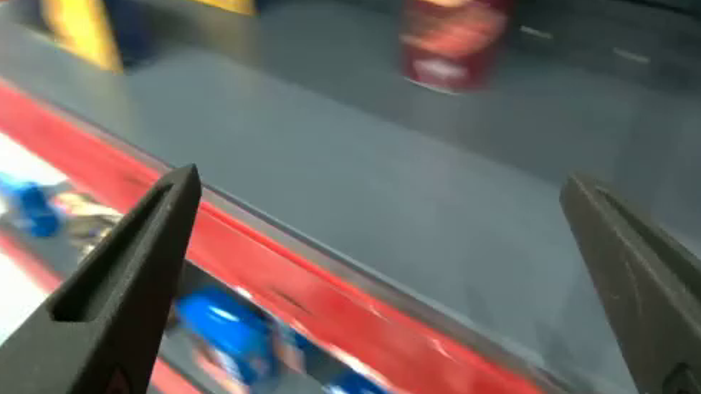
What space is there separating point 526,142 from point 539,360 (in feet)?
0.56

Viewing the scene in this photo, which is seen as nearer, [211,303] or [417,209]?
[417,209]

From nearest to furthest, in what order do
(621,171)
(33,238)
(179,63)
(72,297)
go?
(72,297), (621,171), (179,63), (33,238)

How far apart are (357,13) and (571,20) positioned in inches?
8.24

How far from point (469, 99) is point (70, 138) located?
318 mm

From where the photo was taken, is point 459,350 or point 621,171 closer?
point 459,350

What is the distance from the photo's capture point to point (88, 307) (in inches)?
3.23

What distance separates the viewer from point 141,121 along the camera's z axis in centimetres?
35.0

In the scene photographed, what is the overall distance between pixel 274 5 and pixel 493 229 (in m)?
0.36

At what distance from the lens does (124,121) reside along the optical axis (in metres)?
0.35

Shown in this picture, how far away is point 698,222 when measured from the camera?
0.29m

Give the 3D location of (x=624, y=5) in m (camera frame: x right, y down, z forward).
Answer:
(0.232, -0.163, 0.395)

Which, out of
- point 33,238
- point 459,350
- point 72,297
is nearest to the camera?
point 72,297

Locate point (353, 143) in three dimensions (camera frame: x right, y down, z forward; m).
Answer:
(0.002, -0.037, 0.333)

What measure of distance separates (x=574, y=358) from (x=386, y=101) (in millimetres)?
230

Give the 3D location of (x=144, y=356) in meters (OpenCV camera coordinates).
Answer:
(-0.039, 0.030, 0.088)

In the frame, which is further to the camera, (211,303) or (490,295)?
(211,303)

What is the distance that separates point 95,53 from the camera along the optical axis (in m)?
0.41

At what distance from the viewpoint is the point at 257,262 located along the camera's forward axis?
29.7 cm

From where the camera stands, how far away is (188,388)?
0.58 m

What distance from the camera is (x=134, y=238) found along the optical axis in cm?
9.6

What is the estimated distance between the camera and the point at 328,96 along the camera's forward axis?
14.88 inches

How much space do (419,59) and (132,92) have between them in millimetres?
232
